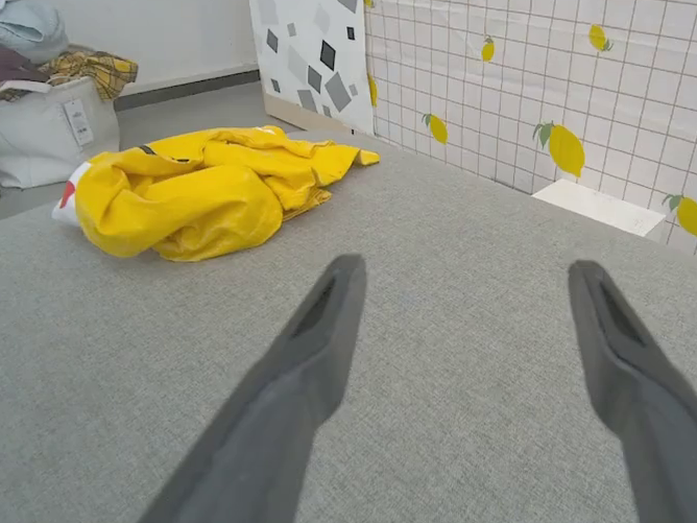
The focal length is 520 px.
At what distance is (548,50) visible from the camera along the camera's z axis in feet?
2.786

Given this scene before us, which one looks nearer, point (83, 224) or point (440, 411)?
point (440, 411)

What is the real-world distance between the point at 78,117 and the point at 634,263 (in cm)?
137.9

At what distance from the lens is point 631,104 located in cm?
77.0

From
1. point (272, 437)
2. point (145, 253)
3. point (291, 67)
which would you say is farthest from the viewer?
point (291, 67)

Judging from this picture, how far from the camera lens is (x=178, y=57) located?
1.905 metres

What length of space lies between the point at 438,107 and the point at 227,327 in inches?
36.17

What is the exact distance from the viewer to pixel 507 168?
1036 mm

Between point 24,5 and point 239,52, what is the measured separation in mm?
807

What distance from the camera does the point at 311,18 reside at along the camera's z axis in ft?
4.392

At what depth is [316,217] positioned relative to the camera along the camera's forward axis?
426mm

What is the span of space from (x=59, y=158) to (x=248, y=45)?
2.919 feet

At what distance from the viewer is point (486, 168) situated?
106.9 centimetres

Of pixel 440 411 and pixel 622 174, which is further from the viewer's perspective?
pixel 622 174

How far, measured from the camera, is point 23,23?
1.279 metres

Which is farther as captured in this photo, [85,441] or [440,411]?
[85,441]

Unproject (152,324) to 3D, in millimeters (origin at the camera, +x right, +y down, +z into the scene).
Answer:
(-116, 37, 342)

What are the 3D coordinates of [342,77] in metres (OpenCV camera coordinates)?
(-0.013, -0.480, 1.341)

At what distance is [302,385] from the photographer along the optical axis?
0.275 ft

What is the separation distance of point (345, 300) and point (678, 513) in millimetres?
63

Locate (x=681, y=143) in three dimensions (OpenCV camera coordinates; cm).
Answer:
(53.2, -18.7, 73.1)

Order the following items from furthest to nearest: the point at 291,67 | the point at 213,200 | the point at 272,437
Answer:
the point at 291,67, the point at 213,200, the point at 272,437

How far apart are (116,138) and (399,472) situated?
60.58 inches
